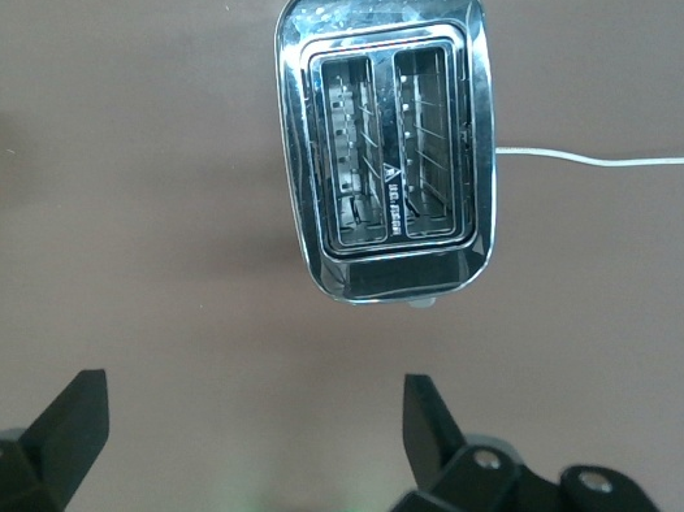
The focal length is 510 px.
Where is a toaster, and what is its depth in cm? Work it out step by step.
Pixel: (388, 135)
Edges: (284, 148), (494, 127)
Apparent size = sqrt((494 - 284)**2 + (148 - 127)**2) = 211 px
Actual size ~ 15.5 cm
Distance = focal length * actual size / apparent size = 510 * 15.5 / 211 = 37.5 cm
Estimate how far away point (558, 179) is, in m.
0.558
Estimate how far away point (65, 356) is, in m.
0.631
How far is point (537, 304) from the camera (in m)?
0.595
